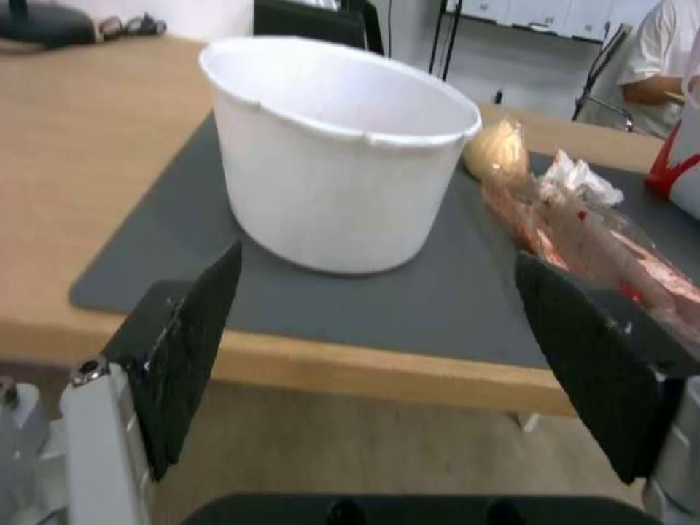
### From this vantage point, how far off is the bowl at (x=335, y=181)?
About 23.6 cm.

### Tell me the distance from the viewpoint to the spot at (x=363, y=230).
About 26.2 cm.

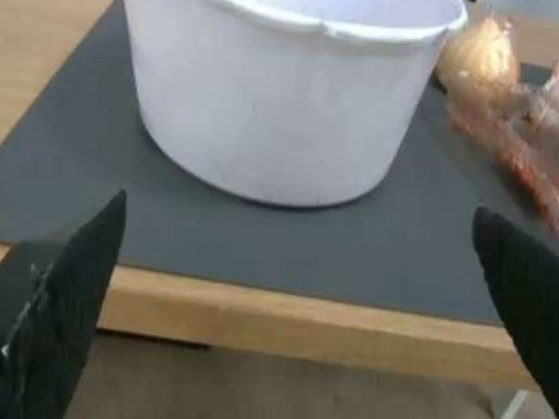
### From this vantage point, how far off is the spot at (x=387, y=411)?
About 118.9 cm.

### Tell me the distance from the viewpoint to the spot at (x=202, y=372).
About 116.2 cm.

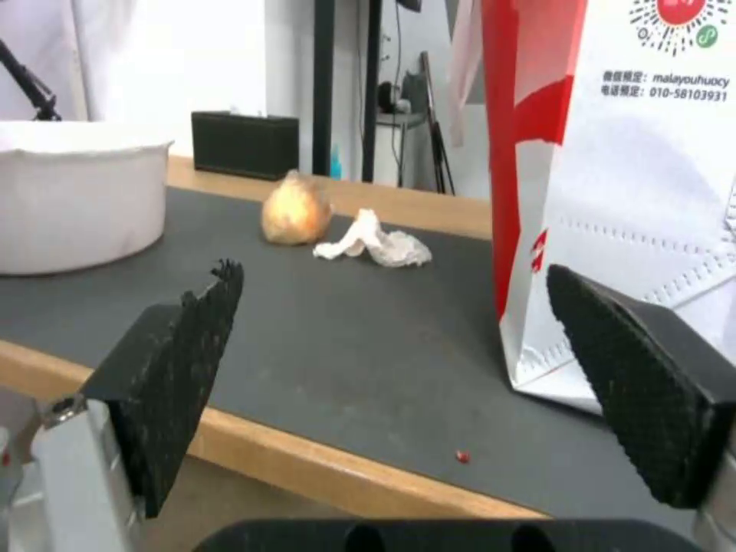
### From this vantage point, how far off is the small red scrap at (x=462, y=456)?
About 22.5 cm.

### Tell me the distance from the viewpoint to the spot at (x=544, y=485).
About 21.3 cm.

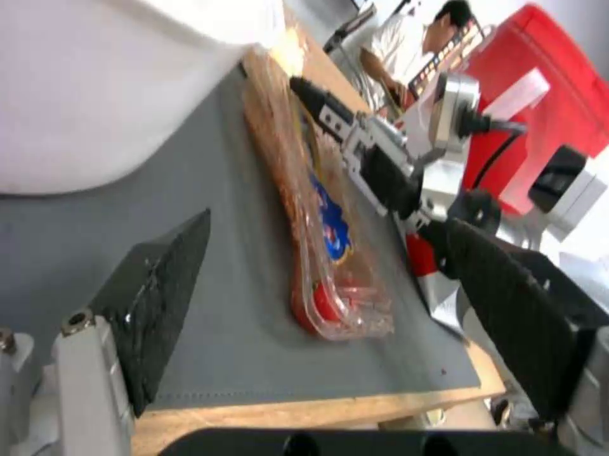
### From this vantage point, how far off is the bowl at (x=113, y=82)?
About 9.9 cm.

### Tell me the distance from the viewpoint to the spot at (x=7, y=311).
About 10.4 cm.

